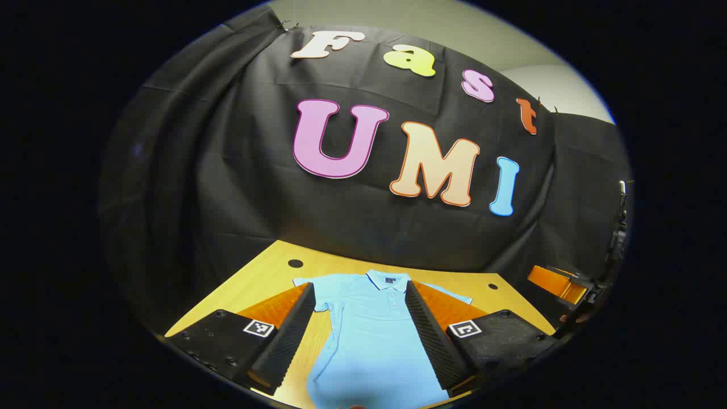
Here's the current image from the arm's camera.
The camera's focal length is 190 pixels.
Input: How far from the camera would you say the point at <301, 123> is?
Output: About 21.4 inches from the camera.
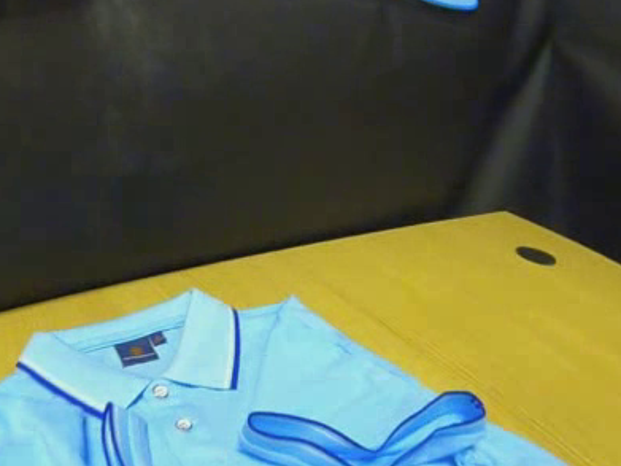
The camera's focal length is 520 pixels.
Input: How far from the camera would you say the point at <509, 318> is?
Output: About 17.2 inches from the camera.
